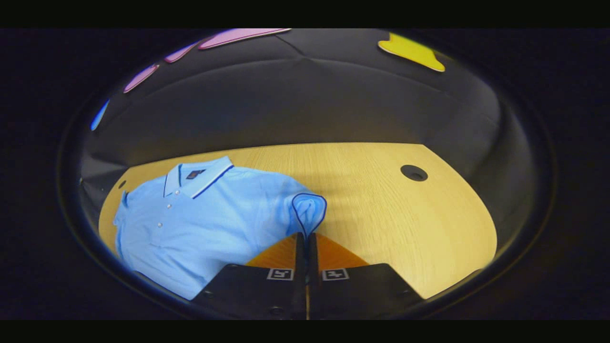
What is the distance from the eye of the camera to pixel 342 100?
0.841 ft

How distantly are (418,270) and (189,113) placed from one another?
50.1cm

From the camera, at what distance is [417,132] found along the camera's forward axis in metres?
0.308

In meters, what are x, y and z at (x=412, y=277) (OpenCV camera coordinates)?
(0.126, 0.116, 0.112)

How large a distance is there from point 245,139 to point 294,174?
17.5 cm

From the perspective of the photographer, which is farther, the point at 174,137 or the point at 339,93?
the point at 174,137

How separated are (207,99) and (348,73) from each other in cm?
27.4

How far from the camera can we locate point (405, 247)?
0.477 feet

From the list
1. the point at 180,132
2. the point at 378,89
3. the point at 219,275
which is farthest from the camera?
the point at 180,132

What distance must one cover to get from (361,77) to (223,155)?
36.1cm

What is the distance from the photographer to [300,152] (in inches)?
12.72

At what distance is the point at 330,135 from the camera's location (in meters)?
0.340

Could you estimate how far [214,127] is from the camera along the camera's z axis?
299mm

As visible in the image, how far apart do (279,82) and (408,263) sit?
0.360 m

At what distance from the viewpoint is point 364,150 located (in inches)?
12.83

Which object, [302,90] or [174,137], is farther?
[174,137]

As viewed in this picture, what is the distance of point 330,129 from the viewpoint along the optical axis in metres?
0.327

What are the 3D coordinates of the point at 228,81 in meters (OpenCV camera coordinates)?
(-0.130, -0.215, 0.200)

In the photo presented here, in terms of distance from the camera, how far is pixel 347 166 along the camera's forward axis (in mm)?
281

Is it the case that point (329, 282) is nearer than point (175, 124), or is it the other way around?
point (329, 282)

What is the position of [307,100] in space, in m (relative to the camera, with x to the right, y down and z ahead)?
(0.013, -0.186, 0.258)

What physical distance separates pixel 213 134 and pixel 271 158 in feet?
0.561

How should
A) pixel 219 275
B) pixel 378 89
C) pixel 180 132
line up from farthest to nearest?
1. pixel 180 132
2. pixel 378 89
3. pixel 219 275
